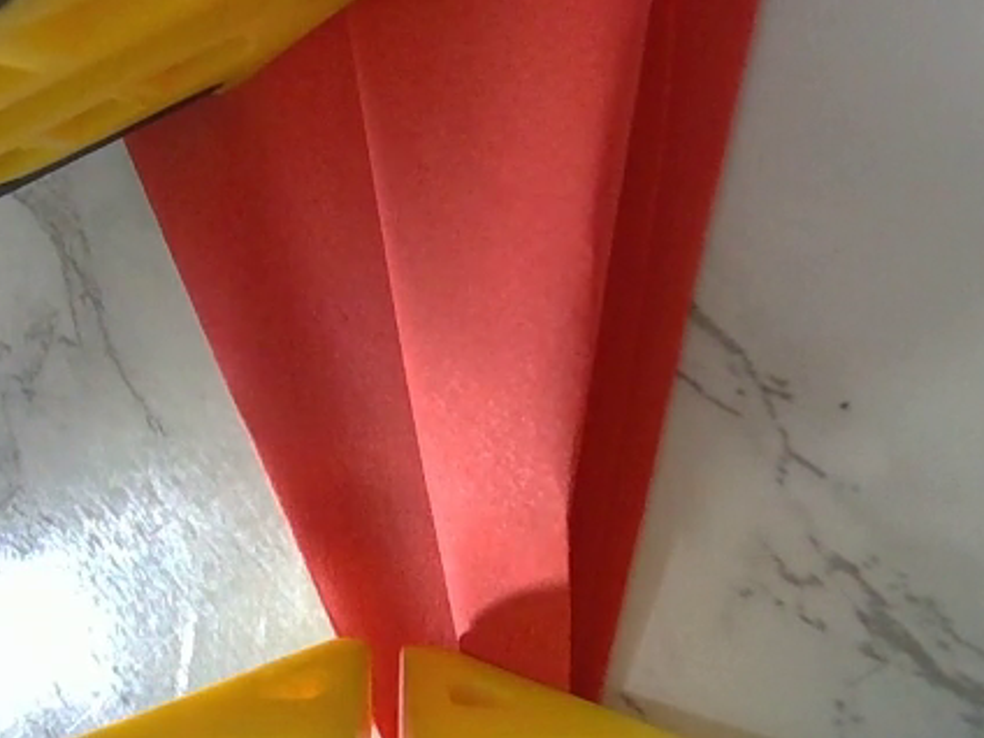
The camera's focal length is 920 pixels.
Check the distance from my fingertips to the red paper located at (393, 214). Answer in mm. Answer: roughly 48mm
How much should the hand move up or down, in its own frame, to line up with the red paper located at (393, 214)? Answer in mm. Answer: up by 46mm
